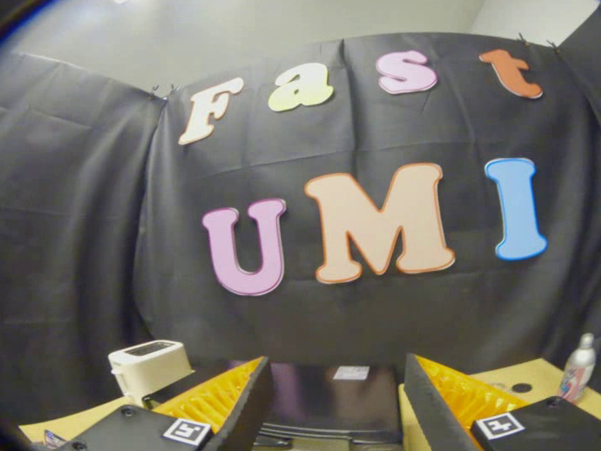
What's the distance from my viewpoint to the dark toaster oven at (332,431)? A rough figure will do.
0.21 meters.
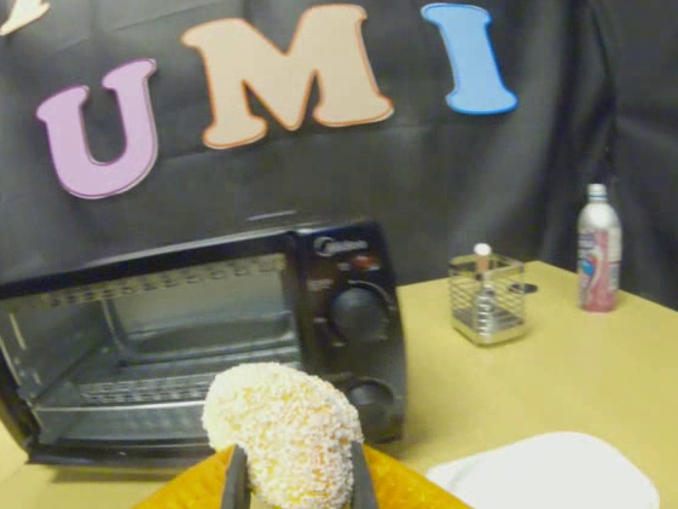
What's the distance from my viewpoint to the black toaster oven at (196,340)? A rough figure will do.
0.44 meters.
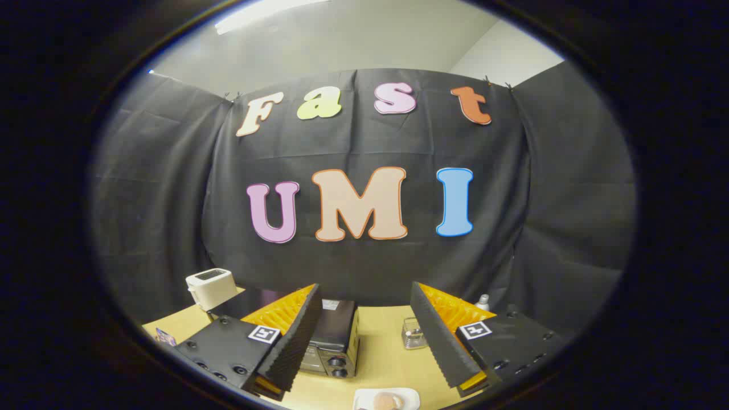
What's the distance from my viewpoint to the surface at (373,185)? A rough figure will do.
0.68 meters.
